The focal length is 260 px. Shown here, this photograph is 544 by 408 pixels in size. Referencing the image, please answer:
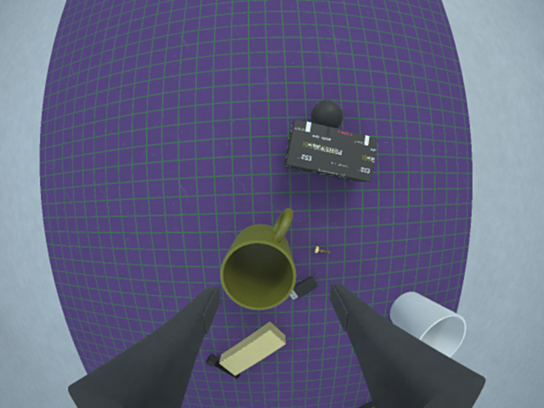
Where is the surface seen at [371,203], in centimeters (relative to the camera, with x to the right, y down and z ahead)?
(14.4, -0.1, 35.1)

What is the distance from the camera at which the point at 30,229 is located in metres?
1.03

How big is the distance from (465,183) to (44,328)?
2.19 meters

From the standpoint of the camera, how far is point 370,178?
288 mm

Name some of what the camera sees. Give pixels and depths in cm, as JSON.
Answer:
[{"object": "bolt", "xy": [320, 250], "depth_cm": 35.1}, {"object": "mug", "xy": [260, 265], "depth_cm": 35.4}, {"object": "block", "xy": [252, 348], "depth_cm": 34.6}, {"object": "cup", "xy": [426, 315], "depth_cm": 27.9}, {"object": "ball", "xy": [327, 114], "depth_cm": 29.7}, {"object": "plug", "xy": [303, 287], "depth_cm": 35.3}]

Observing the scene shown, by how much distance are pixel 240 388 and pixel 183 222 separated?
0.32 metres

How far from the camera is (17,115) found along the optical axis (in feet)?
3.15

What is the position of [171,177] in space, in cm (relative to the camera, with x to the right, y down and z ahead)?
(-14.3, -3.8, 34.5)

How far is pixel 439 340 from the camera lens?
11.73 inches

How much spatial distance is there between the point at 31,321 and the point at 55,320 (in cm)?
35.0

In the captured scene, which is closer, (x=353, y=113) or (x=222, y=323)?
(x=353, y=113)

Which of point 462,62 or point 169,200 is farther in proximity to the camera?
point 462,62

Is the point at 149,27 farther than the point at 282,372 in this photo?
No

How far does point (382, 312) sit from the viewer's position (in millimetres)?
369

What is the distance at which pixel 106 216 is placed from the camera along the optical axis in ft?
1.15

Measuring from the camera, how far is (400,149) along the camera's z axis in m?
0.34

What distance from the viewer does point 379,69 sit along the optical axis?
0.33 meters

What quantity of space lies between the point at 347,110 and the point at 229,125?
16.8cm
